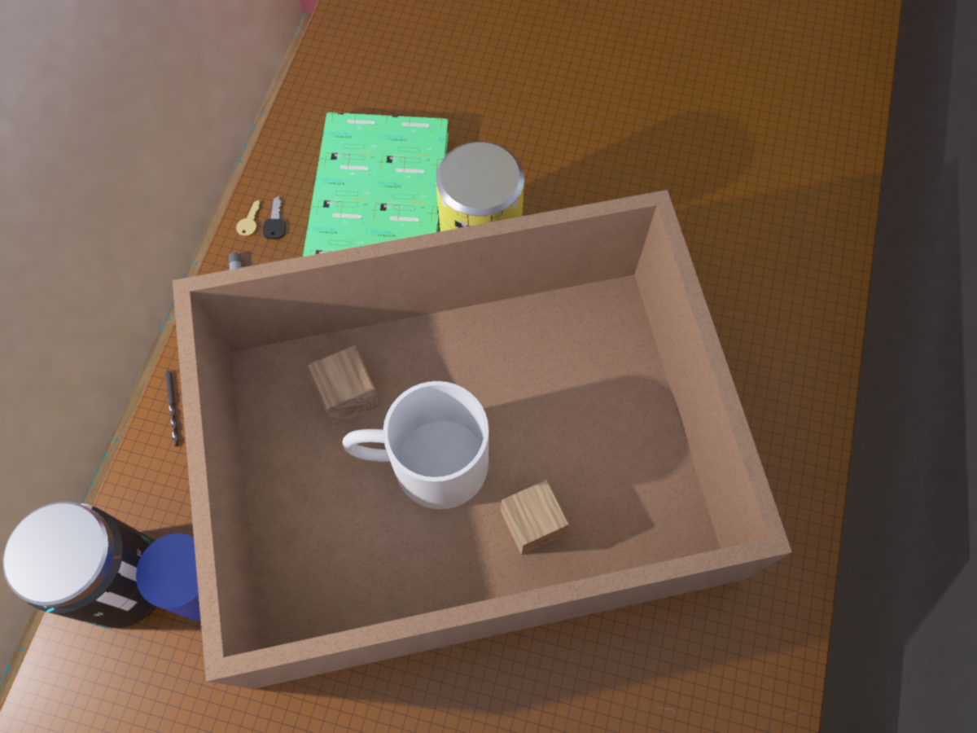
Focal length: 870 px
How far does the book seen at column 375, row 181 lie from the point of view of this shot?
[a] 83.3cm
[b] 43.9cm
a
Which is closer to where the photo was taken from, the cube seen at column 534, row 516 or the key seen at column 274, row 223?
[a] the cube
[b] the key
a
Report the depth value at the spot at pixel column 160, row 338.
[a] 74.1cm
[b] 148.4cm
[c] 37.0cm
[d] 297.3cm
b
